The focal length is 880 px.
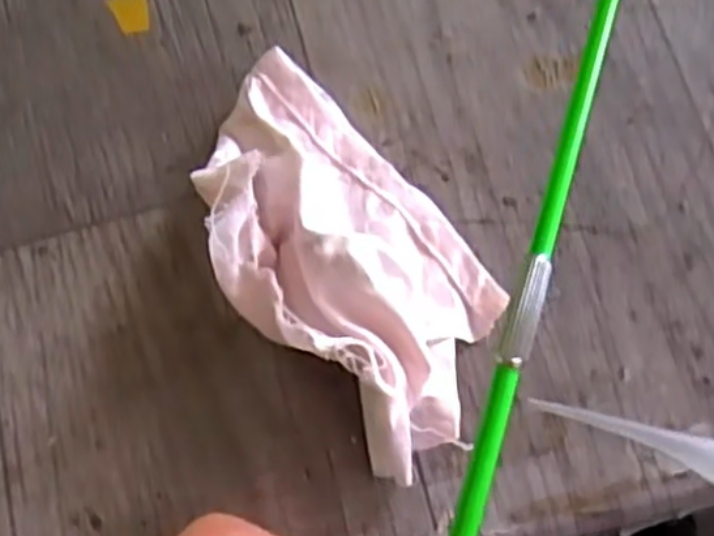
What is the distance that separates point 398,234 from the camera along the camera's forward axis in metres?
0.284

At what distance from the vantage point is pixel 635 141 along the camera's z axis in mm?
298

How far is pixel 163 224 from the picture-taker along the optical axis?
298 millimetres

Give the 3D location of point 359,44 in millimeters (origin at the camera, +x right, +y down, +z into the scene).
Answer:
(1, -80, 314)

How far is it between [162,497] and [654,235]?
17.8 cm

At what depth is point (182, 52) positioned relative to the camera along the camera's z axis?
318mm

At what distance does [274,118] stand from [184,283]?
6.3 centimetres

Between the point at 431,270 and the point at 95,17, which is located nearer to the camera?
the point at 431,270

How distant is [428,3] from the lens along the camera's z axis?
12.50 inches

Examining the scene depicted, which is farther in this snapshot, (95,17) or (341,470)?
(95,17)

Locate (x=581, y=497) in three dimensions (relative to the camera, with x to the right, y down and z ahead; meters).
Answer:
(0.068, 0.070, 0.266)

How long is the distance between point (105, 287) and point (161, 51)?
9.0cm

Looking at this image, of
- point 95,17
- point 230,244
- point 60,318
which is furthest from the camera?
point 95,17

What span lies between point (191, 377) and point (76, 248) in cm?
6.1

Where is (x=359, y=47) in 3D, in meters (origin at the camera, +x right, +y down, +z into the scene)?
(0.001, -0.079, 0.314)

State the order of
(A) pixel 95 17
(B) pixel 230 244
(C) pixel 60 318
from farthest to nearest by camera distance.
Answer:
(A) pixel 95 17, (C) pixel 60 318, (B) pixel 230 244

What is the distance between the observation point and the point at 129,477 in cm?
27.4

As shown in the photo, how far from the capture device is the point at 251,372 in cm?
28.2

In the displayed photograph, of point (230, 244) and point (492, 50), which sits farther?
point (492, 50)

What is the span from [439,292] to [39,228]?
0.137 metres

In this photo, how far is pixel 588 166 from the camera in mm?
297

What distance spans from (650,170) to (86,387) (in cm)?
19.9

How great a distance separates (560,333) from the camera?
11.05 inches
